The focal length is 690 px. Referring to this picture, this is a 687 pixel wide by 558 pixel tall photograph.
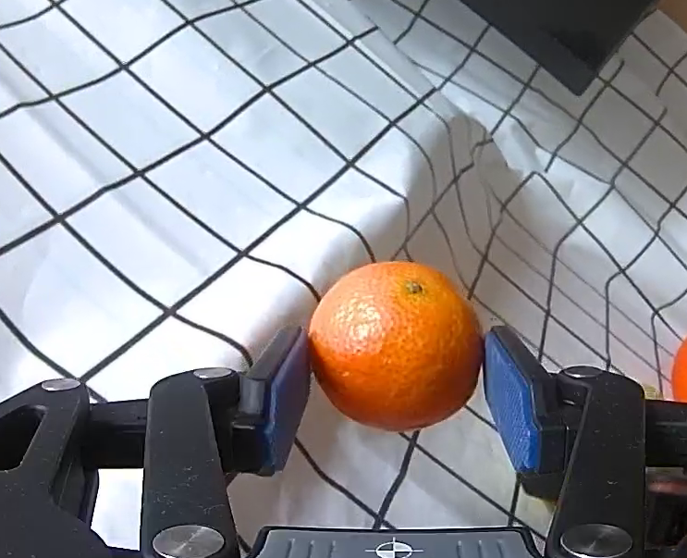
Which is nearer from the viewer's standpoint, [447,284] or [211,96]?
[447,284]

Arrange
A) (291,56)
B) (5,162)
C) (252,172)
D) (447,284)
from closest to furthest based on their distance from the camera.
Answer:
(447,284)
(5,162)
(252,172)
(291,56)

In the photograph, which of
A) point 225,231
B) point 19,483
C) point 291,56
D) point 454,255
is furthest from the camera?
point 454,255

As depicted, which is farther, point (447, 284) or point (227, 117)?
point (227, 117)

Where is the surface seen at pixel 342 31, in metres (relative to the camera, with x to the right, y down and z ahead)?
(-0.001, -0.131, 0.352)

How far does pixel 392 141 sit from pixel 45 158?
15.6cm

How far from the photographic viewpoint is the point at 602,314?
42.3 centimetres

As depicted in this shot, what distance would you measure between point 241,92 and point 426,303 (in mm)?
175

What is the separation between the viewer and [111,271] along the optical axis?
0.202 m

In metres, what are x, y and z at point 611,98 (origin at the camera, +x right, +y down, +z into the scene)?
(0.196, -0.128, 0.467)

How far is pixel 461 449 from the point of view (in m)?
0.256

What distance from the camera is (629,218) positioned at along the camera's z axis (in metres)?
0.456

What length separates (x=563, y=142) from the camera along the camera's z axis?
472mm

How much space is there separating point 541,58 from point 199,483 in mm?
367

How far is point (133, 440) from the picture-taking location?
9.5 centimetres

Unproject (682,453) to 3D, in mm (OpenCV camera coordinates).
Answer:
(48, 27, 89)

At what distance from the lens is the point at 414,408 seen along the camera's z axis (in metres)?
0.139

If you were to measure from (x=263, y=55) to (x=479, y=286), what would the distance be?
15.9 centimetres

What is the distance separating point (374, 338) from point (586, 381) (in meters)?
0.048

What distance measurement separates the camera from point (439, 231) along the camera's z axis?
32.4 centimetres

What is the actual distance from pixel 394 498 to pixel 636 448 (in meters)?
0.152

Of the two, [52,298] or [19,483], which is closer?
[19,483]

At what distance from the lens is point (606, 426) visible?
0.275 ft
